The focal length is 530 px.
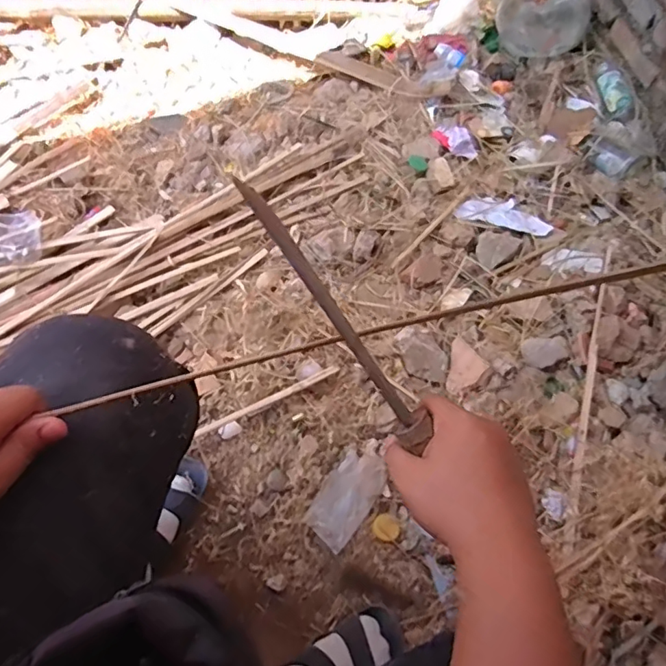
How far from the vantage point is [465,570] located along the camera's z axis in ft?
1.051

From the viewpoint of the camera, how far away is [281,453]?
2.689ft

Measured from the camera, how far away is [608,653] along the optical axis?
0.684 m

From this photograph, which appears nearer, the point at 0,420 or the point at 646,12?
the point at 0,420

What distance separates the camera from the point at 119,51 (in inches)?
47.26

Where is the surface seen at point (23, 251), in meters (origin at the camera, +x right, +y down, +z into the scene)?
(-0.549, -0.144, 0.933)

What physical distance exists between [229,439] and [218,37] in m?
0.986

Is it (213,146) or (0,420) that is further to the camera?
(213,146)

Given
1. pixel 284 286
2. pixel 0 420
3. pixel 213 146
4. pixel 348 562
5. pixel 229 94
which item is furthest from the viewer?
pixel 229 94

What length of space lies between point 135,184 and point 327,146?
1.316ft

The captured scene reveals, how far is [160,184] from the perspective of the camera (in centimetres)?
106.4

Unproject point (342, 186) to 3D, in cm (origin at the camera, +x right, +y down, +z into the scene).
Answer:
(1.9, -29.7, 106.6)

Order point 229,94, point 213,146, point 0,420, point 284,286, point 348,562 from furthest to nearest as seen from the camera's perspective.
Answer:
point 229,94 > point 213,146 > point 284,286 > point 348,562 > point 0,420

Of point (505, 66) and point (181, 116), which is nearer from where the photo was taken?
point (181, 116)

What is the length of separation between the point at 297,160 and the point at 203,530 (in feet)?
2.355

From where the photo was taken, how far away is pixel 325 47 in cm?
129.9

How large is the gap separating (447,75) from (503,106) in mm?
151

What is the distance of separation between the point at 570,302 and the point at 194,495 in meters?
0.721

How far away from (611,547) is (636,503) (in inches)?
2.75

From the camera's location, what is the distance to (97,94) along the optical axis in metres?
1.165

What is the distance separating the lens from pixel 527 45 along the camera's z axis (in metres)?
1.316

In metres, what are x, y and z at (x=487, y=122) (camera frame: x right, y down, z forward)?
(0.347, -0.472, 1.180)

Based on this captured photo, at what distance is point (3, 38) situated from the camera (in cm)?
116.3
